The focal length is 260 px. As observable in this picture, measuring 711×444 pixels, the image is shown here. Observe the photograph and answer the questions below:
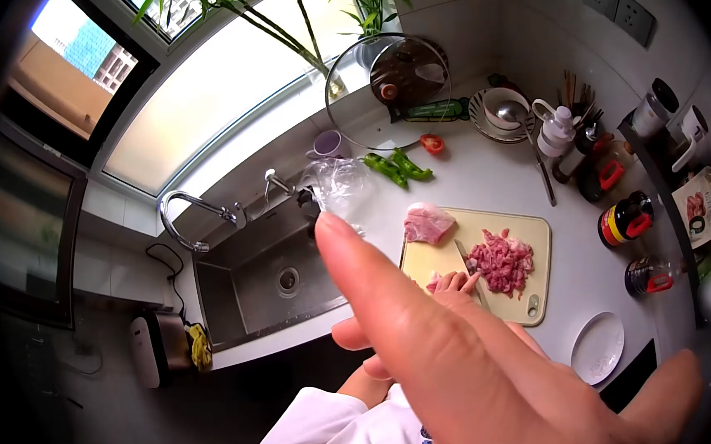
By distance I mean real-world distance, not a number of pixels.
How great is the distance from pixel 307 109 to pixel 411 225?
462 mm

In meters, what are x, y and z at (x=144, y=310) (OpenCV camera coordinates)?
(-0.857, 0.352, 0.710)

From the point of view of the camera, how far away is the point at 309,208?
33.53 inches

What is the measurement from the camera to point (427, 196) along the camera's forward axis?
0.668 meters

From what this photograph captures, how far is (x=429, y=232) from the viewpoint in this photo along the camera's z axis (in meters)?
0.606

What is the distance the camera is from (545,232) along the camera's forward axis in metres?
0.526

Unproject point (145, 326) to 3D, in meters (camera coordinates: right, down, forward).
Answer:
(-0.760, 0.371, 0.617)

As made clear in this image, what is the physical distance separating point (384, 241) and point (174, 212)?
0.916 m

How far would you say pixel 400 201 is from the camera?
693 millimetres

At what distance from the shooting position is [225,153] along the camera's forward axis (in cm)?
77.2

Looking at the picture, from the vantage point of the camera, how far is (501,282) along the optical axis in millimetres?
518

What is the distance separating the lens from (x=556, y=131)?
1.356 feet

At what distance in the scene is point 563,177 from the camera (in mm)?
533

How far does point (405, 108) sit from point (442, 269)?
50.0 cm

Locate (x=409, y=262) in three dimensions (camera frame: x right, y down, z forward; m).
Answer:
(0.135, 0.101, 0.620)

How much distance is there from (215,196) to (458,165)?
2.693ft
